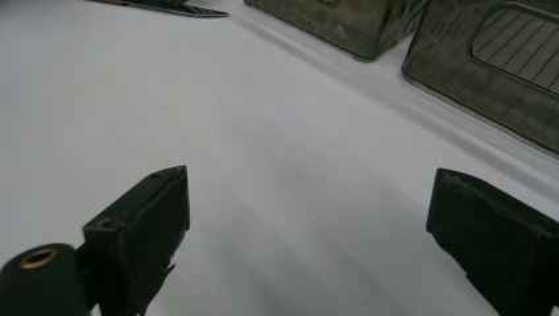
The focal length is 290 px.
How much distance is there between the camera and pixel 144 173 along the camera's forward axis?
157 mm

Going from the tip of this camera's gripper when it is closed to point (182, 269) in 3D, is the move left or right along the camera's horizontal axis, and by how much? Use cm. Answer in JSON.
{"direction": "left", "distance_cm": 5.1}

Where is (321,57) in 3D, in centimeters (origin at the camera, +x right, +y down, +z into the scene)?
(3.2, -7.7, 21.9)

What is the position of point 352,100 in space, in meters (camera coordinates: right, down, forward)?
(0.048, -0.038, 0.189)

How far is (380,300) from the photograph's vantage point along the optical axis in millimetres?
115

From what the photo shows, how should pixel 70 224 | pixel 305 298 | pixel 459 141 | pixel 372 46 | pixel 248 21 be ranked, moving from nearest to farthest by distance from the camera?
pixel 305 298, pixel 70 224, pixel 459 141, pixel 372 46, pixel 248 21

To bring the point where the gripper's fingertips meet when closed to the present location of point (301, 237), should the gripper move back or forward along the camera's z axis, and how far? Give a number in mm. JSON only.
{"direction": "forward", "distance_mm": 20}

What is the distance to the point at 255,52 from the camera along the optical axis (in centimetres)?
22.5

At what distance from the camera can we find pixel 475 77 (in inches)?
6.49

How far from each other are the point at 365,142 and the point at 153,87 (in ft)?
0.491

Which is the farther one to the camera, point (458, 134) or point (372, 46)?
point (372, 46)

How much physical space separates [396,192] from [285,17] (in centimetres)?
17.7

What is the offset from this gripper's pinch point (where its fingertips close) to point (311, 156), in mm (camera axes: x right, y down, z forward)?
(9, -8, 49)

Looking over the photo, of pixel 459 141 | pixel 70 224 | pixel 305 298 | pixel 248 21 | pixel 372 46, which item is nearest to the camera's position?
pixel 305 298

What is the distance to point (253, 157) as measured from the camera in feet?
0.532

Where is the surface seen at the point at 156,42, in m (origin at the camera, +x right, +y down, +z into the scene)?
(-0.103, -0.096, 0.238)

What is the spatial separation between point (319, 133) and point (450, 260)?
9.1cm

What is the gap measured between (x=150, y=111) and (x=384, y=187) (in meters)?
0.151

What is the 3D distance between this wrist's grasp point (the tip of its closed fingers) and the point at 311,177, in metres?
0.042

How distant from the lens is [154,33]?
247 millimetres

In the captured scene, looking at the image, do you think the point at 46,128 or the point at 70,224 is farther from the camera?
the point at 46,128

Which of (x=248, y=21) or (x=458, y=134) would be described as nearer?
(x=458, y=134)

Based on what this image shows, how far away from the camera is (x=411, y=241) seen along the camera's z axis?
130mm

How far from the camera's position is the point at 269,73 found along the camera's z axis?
0.685ft

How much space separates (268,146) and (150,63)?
12.6cm

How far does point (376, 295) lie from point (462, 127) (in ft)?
0.385

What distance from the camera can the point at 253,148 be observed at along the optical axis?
166 millimetres
